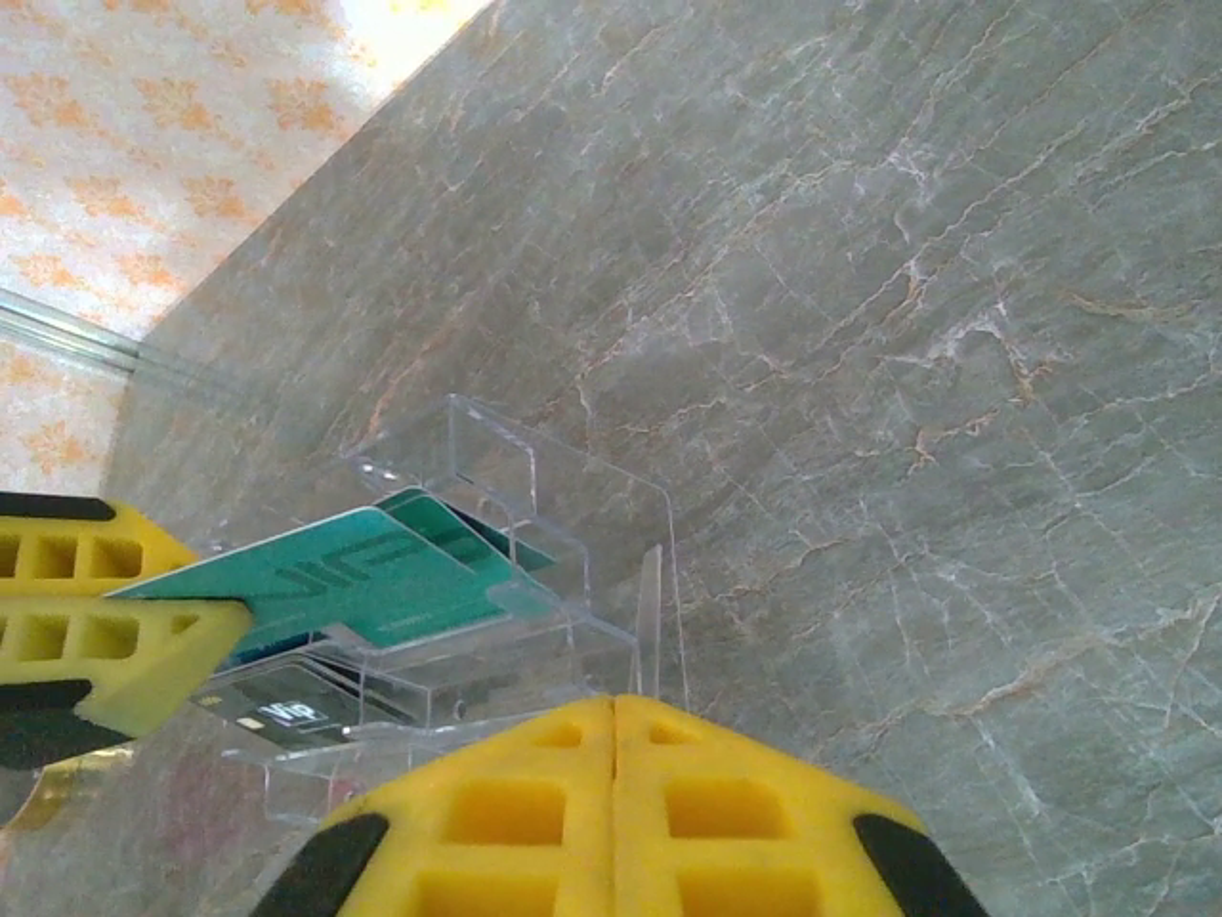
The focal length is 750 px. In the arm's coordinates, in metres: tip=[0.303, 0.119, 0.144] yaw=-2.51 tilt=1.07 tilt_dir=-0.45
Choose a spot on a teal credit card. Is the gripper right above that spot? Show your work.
Teal credit card: at (358, 572)
Going straight down, the gripper lands at: (962, 763)
Offset right in the image: about -0.115 m
Offset up in the image: about 0.047 m
Image right, in the arm's axes = (cos(yaw), sin(yaw)) = (cos(-2.51), sin(-2.51)) = (-0.807, -0.590)
Image up, in the arm's axes = (-sin(yaw), cos(yaw)) = (0.590, -0.807)
Move = offset right * image right + offset up * image up = -0.115 * (-0.807, -0.590) + 0.047 * (0.590, -0.807) = (0.121, 0.030) m
Target = tip + move = (0.303, 0.119) + (0.121, 0.030) = (0.424, 0.149) m
Distance to move = sqrt(0.121^2 + 0.030^2) = 0.125 m
Lined up (within 0.02 m)? 0.125 >= 0.02, so no
